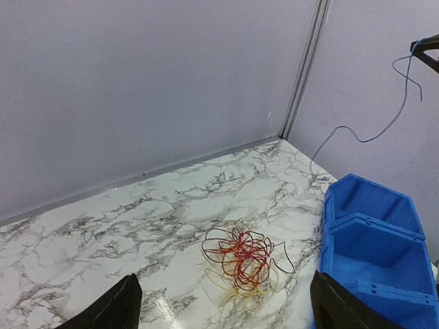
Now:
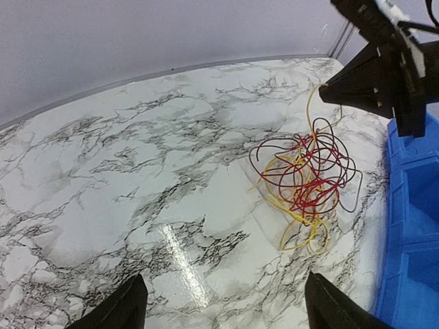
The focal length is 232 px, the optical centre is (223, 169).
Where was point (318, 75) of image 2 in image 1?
[264, 161]
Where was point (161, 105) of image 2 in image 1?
[135, 207]
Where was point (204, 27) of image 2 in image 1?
[164, 141]
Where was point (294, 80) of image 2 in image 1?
[241, 172]
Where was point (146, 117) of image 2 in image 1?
[124, 218]
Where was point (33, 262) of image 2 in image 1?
[50, 317]
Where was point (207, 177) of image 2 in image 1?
[168, 260]
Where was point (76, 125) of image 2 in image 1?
[75, 223]
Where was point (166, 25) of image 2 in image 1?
[134, 143]
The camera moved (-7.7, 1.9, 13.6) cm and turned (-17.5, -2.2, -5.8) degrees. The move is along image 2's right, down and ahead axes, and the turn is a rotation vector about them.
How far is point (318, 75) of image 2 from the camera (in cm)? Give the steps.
Match in image 1: (264, 161)
Lens distortion: too large to triangulate
Estimated depth: about 51.9 cm
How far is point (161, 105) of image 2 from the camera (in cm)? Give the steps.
Match in image 1: (135, 207)
Lens distortion: too large to triangulate
Estimated depth: about 35.9 cm
